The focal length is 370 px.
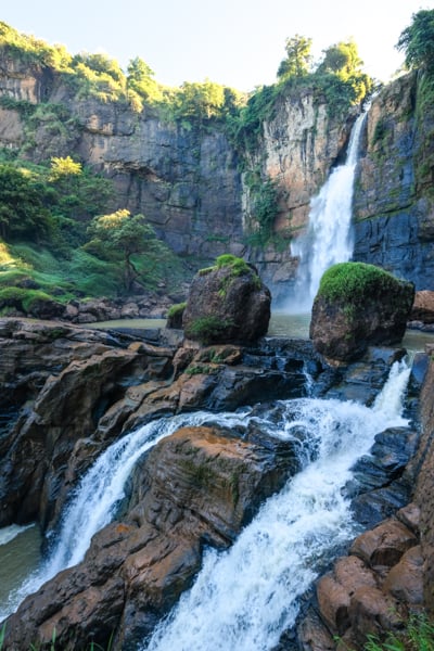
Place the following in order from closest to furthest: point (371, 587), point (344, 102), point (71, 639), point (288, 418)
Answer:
point (371, 587)
point (71, 639)
point (288, 418)
point (344, 102)

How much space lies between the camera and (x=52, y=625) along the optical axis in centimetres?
489

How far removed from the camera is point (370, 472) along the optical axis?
5.74 metres

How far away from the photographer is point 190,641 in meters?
4.41

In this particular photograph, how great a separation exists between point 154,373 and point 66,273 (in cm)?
1640

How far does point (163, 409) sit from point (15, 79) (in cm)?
4086

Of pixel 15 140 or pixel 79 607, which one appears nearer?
pixel 79 607

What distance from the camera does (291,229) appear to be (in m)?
31.9

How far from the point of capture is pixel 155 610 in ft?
15.6

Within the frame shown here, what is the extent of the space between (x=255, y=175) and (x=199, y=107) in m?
9.77

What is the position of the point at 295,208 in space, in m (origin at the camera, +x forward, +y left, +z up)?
(31.64, -6.73, 9.98)

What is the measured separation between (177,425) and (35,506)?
4.85 metres

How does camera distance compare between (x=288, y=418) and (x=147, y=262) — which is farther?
(x=147, y=262)

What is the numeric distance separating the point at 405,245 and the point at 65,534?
68.6ft

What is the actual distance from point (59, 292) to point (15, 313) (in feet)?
13.7

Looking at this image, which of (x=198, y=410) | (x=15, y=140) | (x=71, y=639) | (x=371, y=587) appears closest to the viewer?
(x=371, y=587)

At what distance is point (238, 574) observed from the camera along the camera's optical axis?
4.73m

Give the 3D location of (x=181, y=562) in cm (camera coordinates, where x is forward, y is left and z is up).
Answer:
(504, 48, -323)

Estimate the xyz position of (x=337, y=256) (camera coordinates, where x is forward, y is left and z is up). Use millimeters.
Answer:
(25031, -8188, 4663)

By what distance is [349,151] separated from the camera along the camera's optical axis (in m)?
26.9

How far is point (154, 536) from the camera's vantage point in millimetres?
5699

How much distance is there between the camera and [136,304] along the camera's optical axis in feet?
77.9

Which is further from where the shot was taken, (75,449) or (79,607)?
(75,449)
